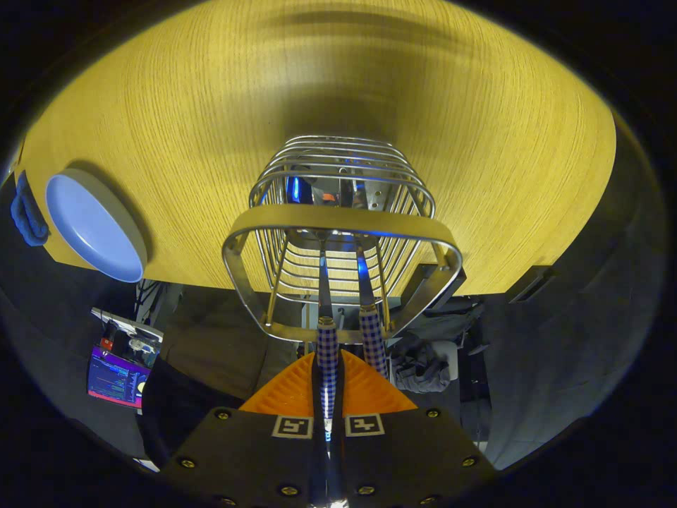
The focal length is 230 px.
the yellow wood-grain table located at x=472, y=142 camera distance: 13.3 cm
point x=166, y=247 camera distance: 22.9 cm
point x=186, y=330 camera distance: 39.4 cm
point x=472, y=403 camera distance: 85.8 cm
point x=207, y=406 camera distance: 25.9 cm
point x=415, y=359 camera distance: 98.2 cm
